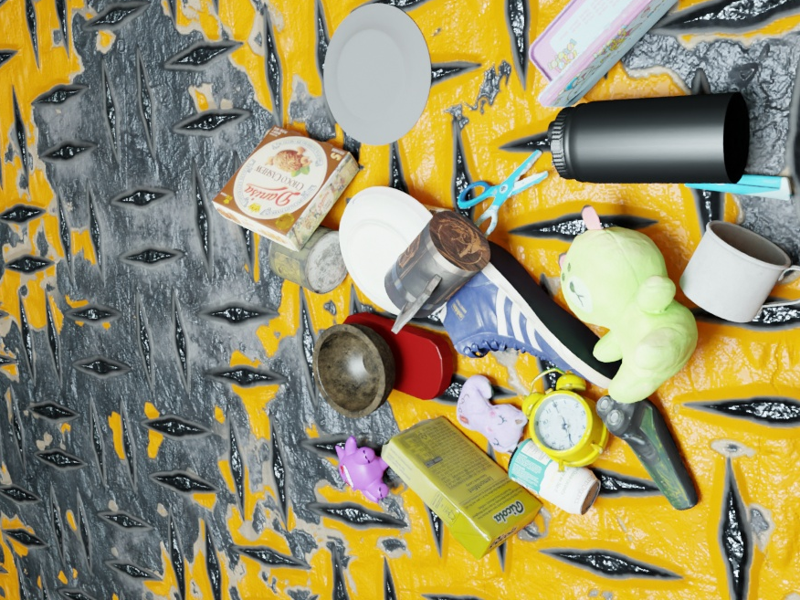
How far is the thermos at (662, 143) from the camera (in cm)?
84.8
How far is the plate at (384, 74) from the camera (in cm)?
107.9
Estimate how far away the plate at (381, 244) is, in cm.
106.1
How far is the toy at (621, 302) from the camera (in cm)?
86.1
